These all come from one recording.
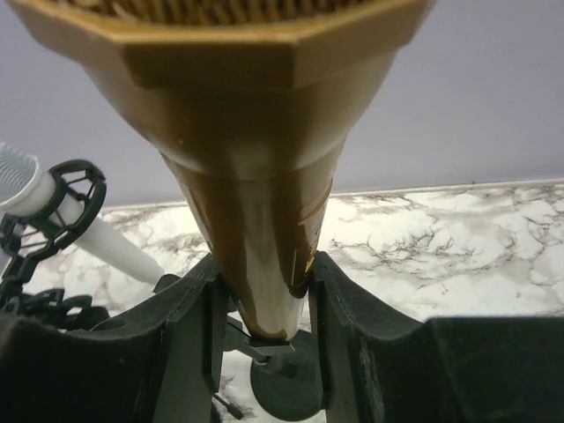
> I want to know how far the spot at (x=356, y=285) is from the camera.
around 10.0 centimetres
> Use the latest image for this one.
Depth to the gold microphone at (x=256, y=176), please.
around 6.2 centimetres
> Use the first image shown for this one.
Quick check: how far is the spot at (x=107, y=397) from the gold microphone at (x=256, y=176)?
around 4.1 centimetres
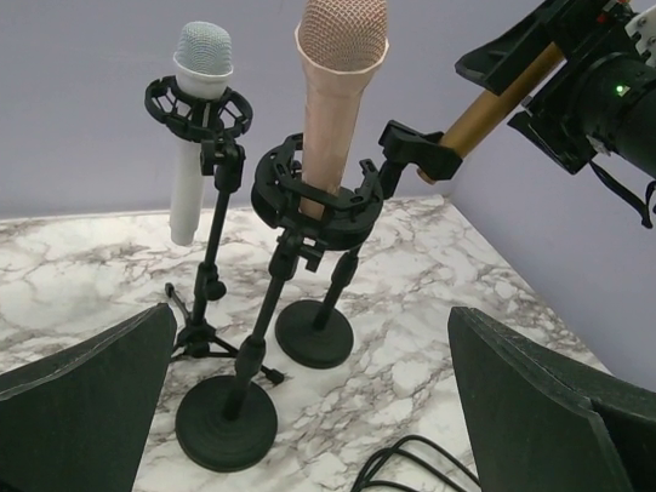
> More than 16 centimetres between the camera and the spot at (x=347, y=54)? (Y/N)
Y
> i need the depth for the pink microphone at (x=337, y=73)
around 24.8 centimetres
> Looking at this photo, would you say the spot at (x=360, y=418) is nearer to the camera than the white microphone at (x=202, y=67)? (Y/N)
N
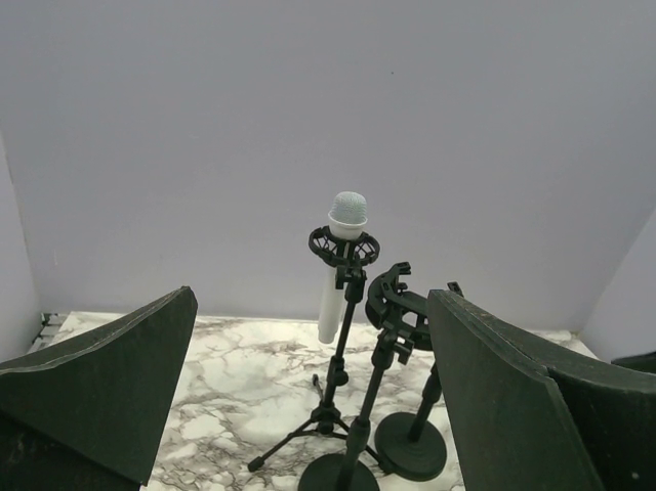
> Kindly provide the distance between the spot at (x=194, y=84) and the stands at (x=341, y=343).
around 43.8 centimetres
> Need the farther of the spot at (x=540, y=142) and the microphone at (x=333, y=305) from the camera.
the spot at (x=540, y=142)
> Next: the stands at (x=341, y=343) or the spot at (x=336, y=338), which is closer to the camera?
the stands at (x=341, y=343)
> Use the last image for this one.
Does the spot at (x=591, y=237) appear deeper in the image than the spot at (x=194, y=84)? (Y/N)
Y
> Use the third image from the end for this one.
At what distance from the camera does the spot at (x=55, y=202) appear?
around 27.9 centimetres
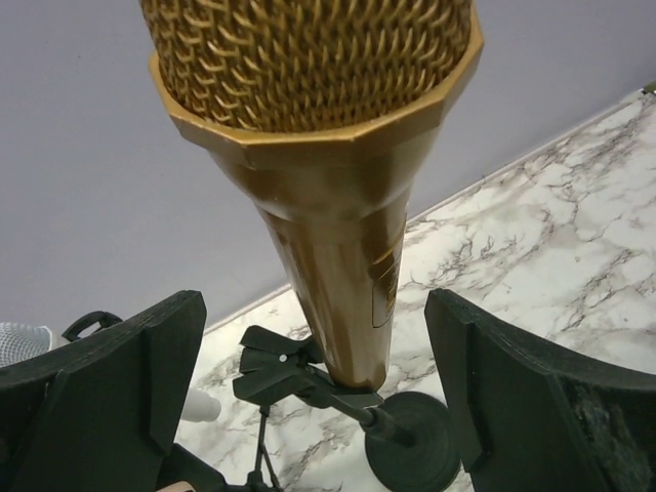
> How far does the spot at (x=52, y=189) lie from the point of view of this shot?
around 41.6 centimetres
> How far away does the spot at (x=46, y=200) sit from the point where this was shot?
around 42.3 centimetres
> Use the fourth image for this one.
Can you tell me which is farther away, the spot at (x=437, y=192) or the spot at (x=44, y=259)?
the spot at (x=437, y=192)
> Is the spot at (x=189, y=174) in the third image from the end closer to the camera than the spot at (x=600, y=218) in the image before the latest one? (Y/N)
Y
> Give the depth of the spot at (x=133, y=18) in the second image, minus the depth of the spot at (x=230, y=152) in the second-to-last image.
-10.6 centimetres
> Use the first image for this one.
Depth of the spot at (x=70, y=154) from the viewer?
around 57.0 centimetres
